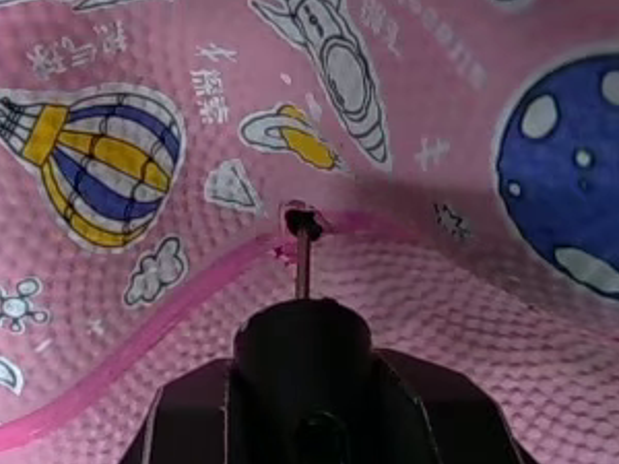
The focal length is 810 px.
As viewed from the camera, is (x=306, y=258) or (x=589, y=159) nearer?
(x=589, y=159)

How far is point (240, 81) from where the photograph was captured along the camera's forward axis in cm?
10.4

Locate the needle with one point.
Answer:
[300,258]

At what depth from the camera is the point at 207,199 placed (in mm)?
117

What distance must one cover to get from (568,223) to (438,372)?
0.021m

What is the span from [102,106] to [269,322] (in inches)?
1.48

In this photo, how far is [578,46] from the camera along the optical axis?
6.5 centimetres

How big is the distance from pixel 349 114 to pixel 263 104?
0.047 ft

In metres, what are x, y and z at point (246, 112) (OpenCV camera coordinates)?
(-0.008, -0.015, 0.107)

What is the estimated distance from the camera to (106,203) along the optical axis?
0.112 meters

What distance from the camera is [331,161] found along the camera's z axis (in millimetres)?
108

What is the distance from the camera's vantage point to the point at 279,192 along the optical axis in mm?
116

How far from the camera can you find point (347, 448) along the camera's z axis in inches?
3.31

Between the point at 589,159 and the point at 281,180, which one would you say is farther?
the point at 281,180

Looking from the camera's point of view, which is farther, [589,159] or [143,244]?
[143,244]

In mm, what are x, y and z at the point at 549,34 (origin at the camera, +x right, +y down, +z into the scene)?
(18, -15, 65)

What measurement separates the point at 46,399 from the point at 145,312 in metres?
0.020

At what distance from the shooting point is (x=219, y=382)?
87 mm
